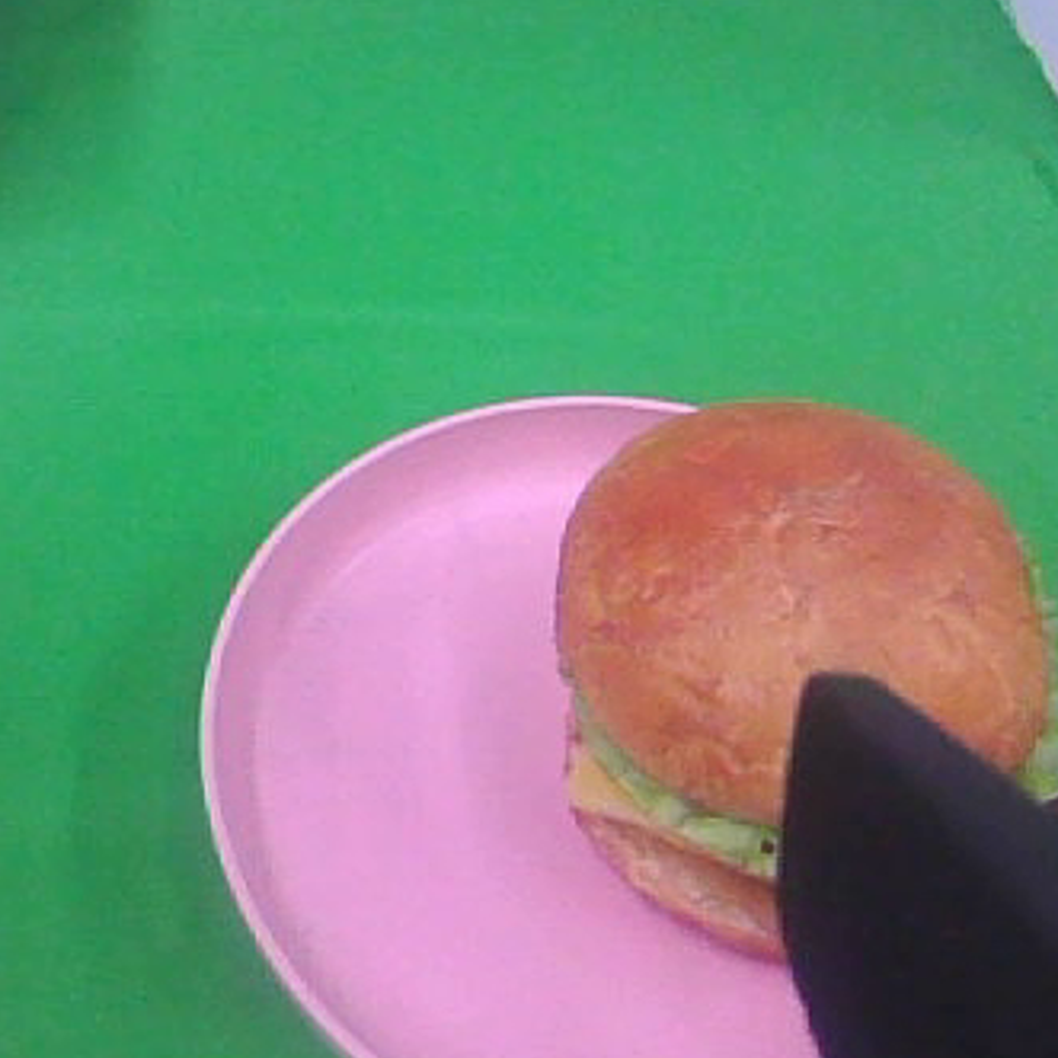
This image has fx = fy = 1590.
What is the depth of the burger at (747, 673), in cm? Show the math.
Actual size ≈ 11.1 cm
Opposite edges: (565, 773), (1011, 528)
Apparent size = √((1011 − 565)² + (773 − 528)²) = 509 px
Distance from the camera = focal length × actual size ÷ apparent size = 1590 × 11.1 ÷ 509 = 34.7 cm
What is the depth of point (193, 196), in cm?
57.1
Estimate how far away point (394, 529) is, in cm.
44.2
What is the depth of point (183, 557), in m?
0.45
